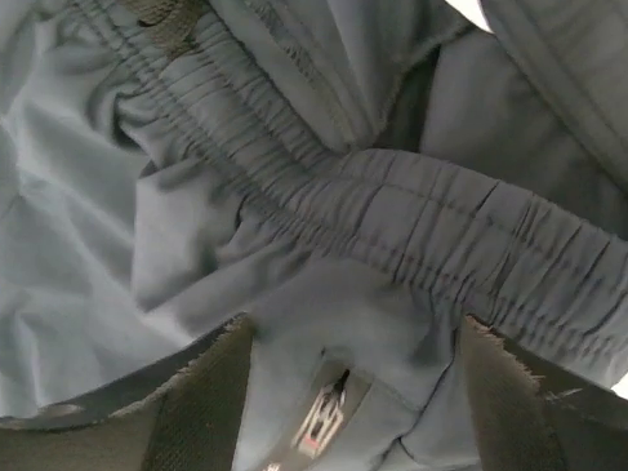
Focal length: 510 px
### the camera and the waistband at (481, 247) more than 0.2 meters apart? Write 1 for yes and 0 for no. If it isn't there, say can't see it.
0

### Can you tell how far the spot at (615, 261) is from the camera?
~0.130 meters

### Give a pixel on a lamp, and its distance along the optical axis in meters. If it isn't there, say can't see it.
can't see it

